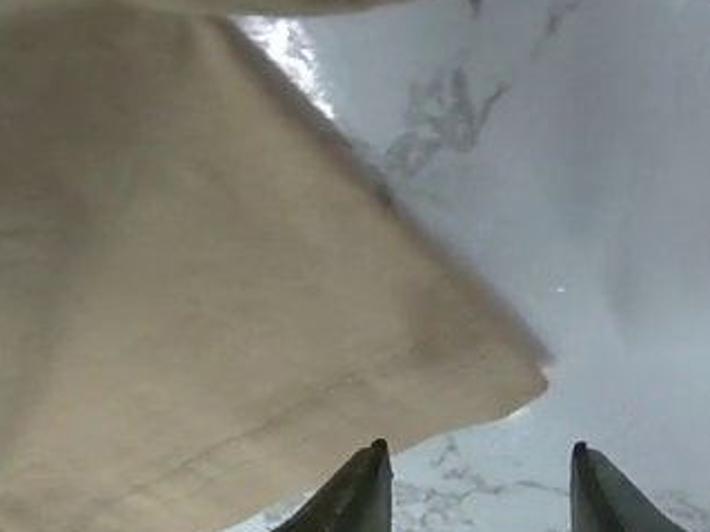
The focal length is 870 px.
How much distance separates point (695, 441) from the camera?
0.180 metres

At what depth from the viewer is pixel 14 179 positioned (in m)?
0.154

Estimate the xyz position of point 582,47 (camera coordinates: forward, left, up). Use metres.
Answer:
(0.128, -0.034, 0.032)

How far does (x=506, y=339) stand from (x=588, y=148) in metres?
0.044

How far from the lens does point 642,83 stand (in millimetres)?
131

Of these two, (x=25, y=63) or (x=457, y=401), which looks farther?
(x=457, y=401)

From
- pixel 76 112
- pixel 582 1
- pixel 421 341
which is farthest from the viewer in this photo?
pixel 421 341

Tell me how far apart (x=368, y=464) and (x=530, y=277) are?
47mm

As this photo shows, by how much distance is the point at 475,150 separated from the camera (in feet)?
0.464

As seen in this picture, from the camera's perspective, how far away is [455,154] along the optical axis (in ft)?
0.467

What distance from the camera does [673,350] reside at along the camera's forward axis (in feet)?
0.538

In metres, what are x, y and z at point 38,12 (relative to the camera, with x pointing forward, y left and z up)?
(0.136, 0.044, 0.036)

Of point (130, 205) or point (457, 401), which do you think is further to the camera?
point (457, 401)

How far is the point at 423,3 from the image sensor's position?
0.128 meters

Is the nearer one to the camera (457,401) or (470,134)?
(470,134)

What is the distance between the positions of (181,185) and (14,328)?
0.048 metres

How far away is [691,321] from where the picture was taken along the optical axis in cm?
15.9

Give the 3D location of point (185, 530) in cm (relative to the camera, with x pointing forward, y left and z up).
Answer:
(21.5, 4.1, -6.5)

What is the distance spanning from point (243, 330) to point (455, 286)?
0.042 meters

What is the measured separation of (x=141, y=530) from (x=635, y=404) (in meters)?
0.124

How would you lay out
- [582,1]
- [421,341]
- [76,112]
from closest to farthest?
1. [582,1]
2. [76,112]
3. [421,341]

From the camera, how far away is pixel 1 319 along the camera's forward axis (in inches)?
6.81

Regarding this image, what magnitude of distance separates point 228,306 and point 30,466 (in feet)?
0.240
